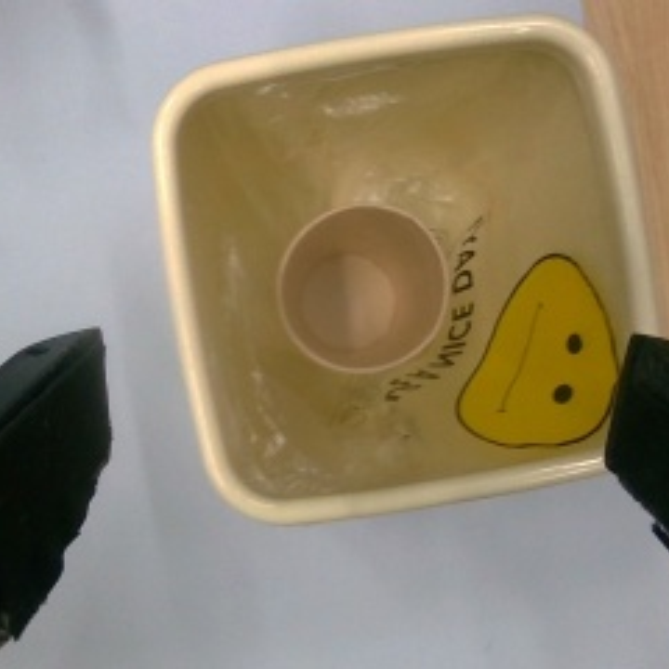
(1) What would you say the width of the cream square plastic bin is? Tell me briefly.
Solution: Looks like 159 mm.
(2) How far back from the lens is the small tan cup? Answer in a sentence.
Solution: I'd estimate 339 mm.
